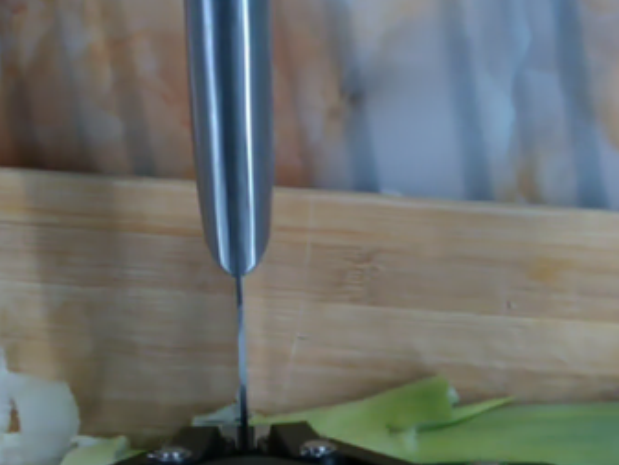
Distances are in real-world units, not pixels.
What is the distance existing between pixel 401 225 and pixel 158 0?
11.8 centimetres

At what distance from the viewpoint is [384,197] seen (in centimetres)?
29.2

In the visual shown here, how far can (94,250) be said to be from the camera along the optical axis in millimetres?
285

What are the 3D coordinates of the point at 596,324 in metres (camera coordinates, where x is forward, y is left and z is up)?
(0.300, -0.100, -0.032)

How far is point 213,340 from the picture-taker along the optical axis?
29.1cm

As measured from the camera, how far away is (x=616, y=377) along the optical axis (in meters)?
0.302

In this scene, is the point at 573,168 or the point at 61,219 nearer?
the point at 61,219

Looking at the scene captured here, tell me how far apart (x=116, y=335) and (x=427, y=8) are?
0.161m

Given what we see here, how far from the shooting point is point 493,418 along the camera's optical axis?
0.296 metres

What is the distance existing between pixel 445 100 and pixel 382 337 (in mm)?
88

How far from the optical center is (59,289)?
0.285 m

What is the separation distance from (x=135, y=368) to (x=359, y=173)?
0.350ft

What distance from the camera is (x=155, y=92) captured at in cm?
29.7

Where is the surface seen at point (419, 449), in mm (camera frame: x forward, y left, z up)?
(292, -38, -75)

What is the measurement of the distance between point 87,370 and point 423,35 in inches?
6.66

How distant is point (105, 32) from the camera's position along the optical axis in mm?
294

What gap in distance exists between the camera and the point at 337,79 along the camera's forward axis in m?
0.301

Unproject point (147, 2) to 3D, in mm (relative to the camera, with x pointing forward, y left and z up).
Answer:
(294, 58, 82)

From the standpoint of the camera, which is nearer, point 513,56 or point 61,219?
point 61,219

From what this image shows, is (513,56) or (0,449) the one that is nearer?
(0,449)

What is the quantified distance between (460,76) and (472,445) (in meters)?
0.130
